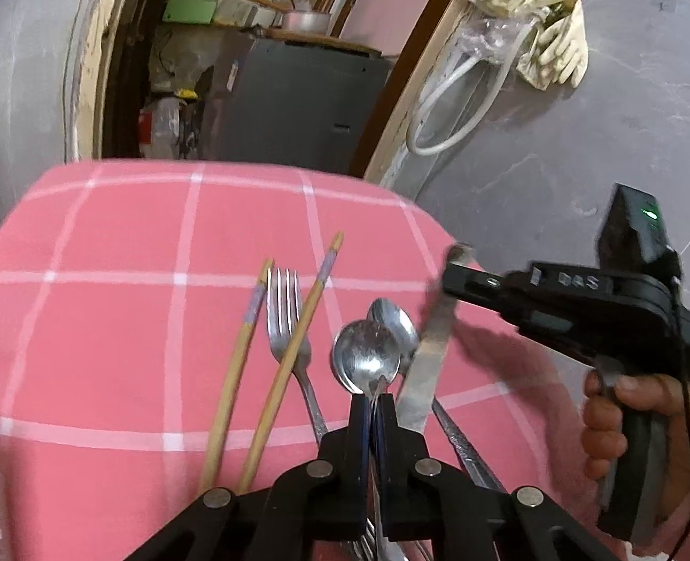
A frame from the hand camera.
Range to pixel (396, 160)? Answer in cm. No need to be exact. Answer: 80
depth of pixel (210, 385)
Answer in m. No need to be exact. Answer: 0.16
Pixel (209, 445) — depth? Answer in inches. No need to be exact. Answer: 5
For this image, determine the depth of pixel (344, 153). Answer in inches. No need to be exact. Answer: 46
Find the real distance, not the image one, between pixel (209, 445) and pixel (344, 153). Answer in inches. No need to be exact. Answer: 46
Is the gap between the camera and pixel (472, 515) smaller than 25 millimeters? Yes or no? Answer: No.
